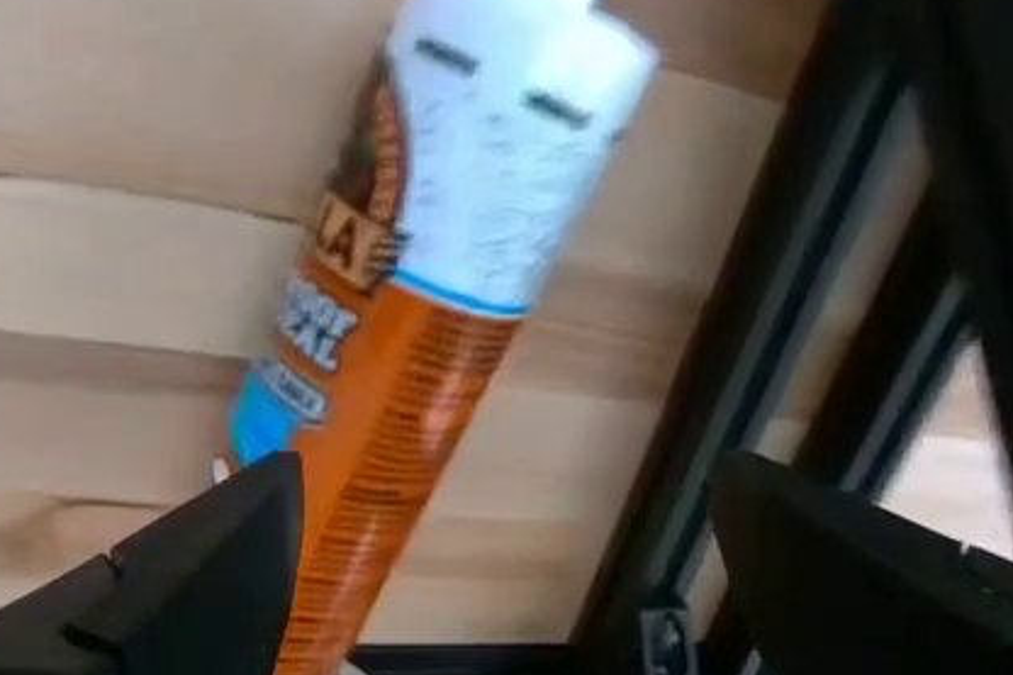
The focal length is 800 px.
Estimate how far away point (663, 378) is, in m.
0.23
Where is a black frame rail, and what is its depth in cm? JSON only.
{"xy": [919, 325], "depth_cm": 21.6}
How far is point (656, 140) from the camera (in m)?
0.19
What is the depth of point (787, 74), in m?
0.19
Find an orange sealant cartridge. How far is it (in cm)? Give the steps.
Location: (434, 322)
Edge pixels: (301, 263), (506, 346)
Size in pixels = √((506 − 301)² + (346 − 263)²) = 221 px
Real size ≈ 4.3 cm
Distance = focal length × real size ÷ size in pixels = 800 × 4.3 ÷ 221 = 15.6 cm
